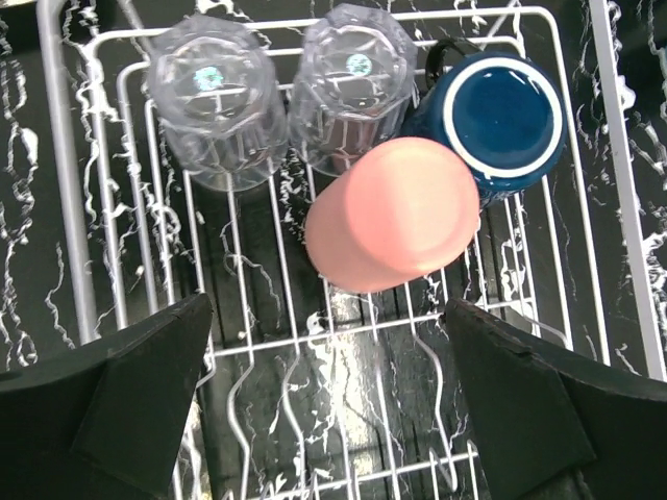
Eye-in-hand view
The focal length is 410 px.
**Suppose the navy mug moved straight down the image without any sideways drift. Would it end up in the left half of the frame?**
no

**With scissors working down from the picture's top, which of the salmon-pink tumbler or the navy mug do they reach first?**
the navy mug

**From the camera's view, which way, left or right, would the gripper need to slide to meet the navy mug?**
right

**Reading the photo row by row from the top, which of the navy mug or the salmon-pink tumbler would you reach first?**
the navy mug

